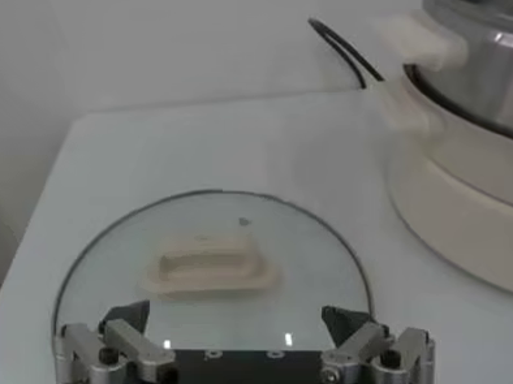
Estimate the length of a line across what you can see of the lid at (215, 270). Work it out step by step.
Real size ≈ 27.4 cm
Endpoints: (72, 270), (360, 270)
Apparent size = 360 - 72 = 288 px
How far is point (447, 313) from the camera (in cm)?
36.1
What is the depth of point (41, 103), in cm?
63.8
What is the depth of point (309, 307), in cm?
37.1
